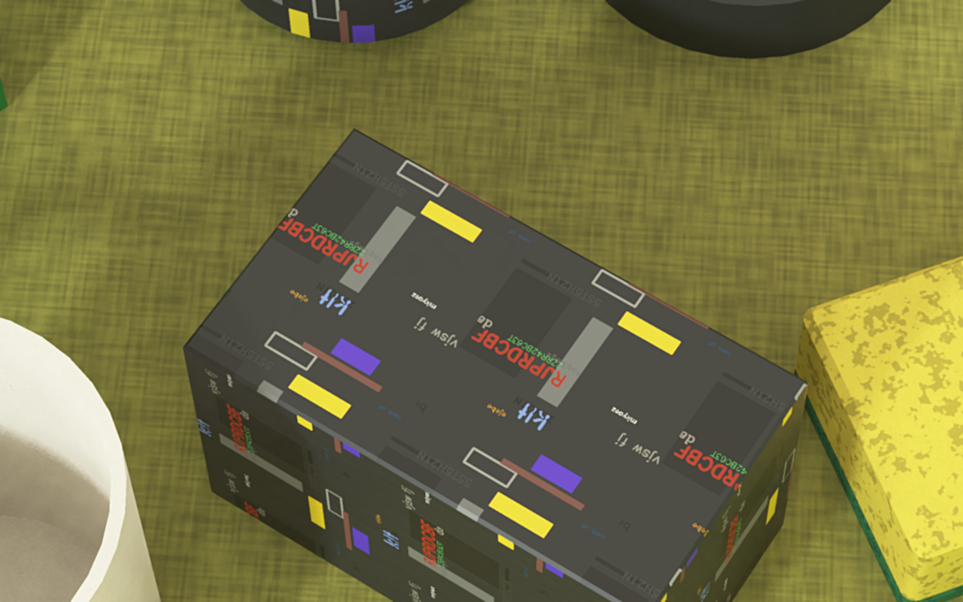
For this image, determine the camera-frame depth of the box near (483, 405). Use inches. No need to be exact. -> Looks like 26 in.
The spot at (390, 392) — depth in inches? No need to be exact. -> Looks like 27 in.
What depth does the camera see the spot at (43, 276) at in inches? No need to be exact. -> Roughly 30 in from the viewpoint.
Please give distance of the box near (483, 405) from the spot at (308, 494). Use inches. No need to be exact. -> It's about 2 in.
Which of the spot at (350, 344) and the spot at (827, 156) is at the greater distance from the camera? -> Farther: the spot at (827, 156)
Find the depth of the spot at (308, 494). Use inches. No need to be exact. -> That's 28 in.
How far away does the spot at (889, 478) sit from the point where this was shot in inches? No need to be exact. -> Roughly 28 in from the viewpoint.
